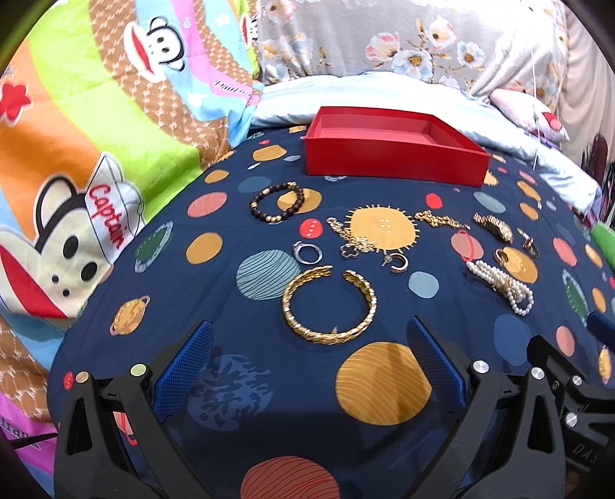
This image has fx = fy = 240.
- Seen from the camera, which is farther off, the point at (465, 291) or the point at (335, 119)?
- the point at (335, 119)
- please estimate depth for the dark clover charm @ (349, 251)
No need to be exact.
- around 19cm
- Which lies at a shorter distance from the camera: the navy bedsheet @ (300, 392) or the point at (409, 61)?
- the navy bedsheet @ (300, 392)
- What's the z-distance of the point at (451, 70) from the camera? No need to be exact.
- around 79cm
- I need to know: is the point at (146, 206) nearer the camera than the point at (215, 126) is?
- yes
